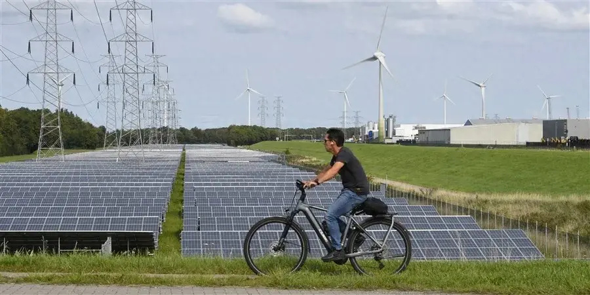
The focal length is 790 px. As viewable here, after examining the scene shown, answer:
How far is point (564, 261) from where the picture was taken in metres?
14.3

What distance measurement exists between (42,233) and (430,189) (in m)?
46.1

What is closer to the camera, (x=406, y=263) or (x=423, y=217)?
(x=406, y=263)

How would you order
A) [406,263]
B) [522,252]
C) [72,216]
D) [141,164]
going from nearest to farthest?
1. [406,263]
2. [522,252]
3. [72,216]
4. [141,164]

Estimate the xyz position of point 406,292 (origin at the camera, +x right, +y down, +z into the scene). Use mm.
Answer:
(1573, 2047, 11250)

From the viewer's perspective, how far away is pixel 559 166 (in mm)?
72062

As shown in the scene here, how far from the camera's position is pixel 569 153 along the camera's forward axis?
2972 inches

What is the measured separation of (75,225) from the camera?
31609 mm

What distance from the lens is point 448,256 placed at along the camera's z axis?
2712 cm

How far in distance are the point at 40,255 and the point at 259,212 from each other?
81.9 feet

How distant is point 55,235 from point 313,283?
63.9 ft

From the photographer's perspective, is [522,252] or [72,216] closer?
[522,252]

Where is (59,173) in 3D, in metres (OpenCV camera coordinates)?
(-18.11, 1.99, 61.06)

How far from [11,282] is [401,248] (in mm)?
5891

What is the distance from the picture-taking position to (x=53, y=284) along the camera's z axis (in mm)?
11250

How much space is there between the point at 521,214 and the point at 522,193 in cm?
1440

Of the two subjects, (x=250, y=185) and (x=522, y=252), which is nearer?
(x=522, y=252)

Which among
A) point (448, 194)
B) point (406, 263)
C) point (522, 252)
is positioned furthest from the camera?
point (448, 194)

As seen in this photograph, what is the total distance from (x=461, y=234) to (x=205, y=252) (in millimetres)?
10447

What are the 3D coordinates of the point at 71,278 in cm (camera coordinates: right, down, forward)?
(-321, 188, 1141)

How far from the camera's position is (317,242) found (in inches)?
1027

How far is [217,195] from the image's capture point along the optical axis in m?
44.9

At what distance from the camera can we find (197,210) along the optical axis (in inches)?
1519
